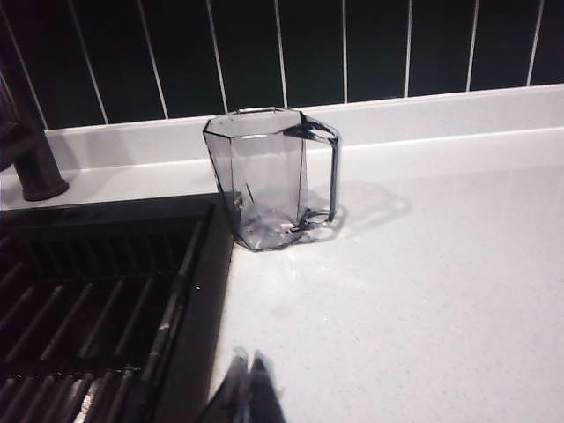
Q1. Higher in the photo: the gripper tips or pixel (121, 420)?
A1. the gripper tips

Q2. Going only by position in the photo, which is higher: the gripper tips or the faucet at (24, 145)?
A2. the faucet at (24, 145)

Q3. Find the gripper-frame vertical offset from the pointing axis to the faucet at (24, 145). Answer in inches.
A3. 3.2 inches down

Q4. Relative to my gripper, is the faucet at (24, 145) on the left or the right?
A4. left

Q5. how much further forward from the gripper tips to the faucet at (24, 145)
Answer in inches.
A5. 13.0 inches

